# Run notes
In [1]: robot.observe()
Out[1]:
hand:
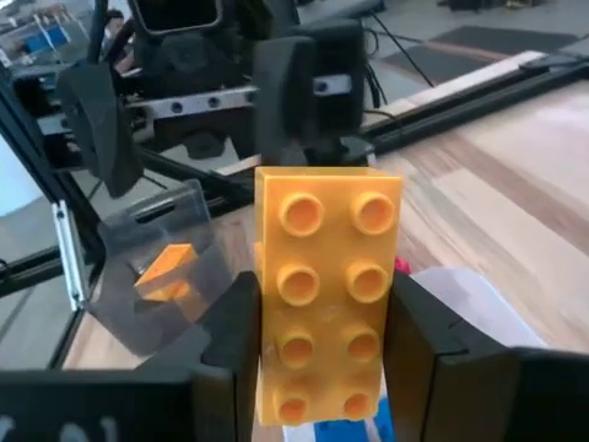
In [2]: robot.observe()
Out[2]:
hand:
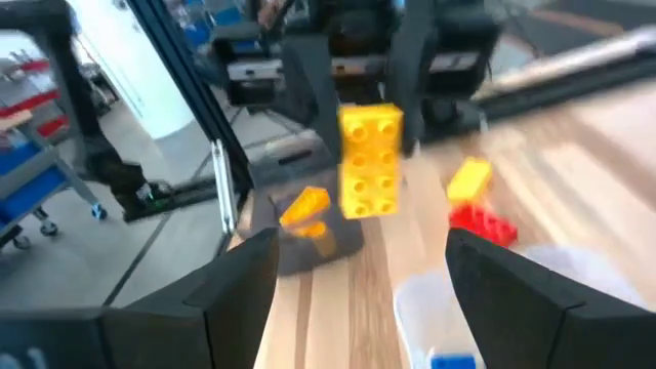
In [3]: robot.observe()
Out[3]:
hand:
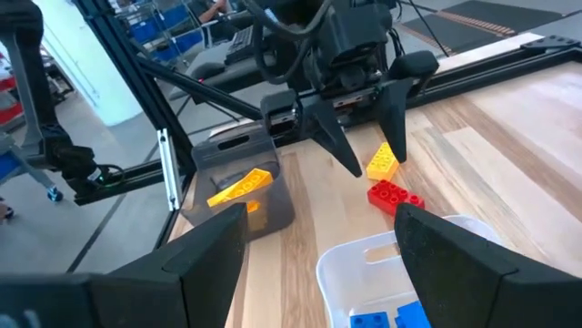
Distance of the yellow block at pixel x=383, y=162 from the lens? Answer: Its depth is about 0.414m.
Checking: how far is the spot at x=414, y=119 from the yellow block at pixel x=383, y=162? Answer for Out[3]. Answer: I'd say 0.149m.
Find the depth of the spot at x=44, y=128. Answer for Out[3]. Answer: That's 0.537m.
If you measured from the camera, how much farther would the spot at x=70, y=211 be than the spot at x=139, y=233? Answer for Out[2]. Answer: It's 0.793m farther away.
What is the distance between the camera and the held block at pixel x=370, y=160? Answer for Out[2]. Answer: About 0.181m.
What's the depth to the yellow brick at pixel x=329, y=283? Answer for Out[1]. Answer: Close to 0.096m.
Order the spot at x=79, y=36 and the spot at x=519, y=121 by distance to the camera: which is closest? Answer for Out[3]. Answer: The spot at x=519, y=121 is closer.
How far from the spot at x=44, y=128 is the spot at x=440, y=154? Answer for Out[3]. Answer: The distance is about 0.686m.
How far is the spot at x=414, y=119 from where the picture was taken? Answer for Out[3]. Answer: 0.511m from the camera.
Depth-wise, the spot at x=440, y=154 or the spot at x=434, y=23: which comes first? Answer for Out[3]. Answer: The spot at x=440, y=154.
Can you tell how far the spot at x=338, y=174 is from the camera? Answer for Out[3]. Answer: Approximately 0.455m.
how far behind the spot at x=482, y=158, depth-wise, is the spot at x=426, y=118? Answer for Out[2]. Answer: 0.087m farther.
